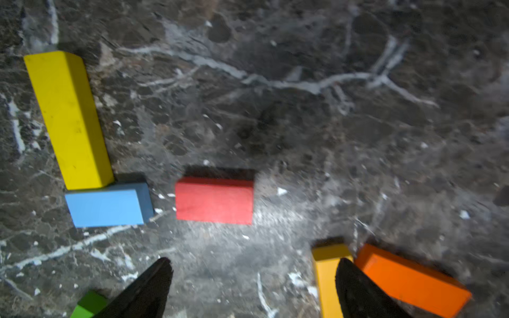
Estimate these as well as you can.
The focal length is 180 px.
end effector to the red-orange block axial (cm): 5
gripper-frame in-plane TCP move to the red-orange block (cm): 3 to the left; 0 up
